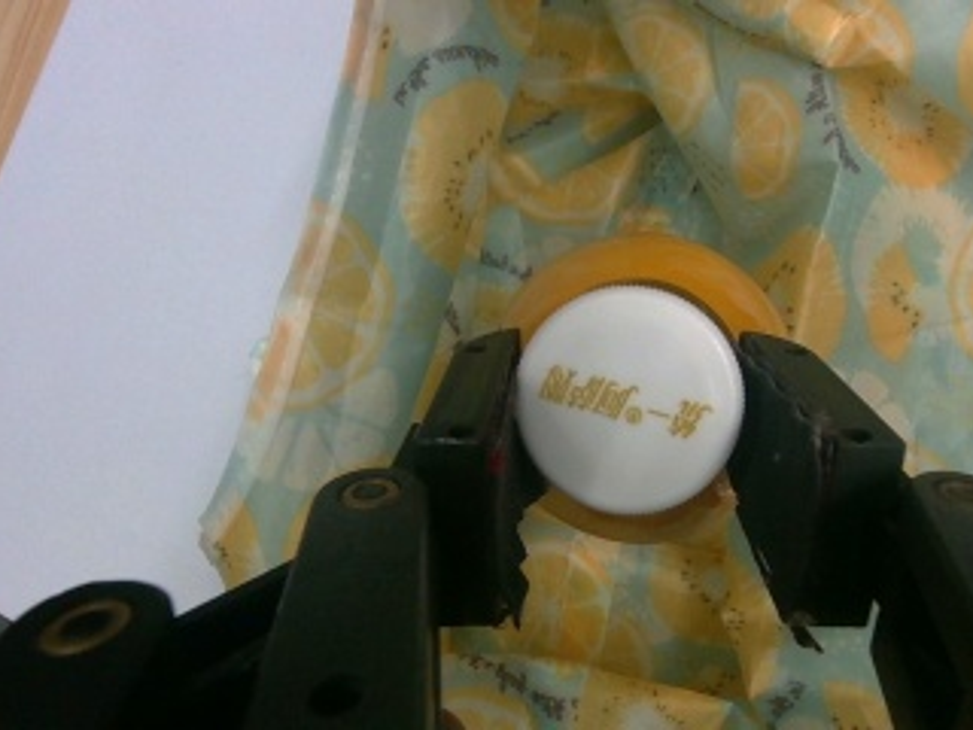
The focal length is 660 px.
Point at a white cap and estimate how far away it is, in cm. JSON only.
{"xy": [627, 381], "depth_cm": 7.4}
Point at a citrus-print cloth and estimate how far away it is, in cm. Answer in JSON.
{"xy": [925, 156], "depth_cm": 17.6}
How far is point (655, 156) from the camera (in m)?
0.221
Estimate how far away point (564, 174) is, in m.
0.229
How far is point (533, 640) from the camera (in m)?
0.222
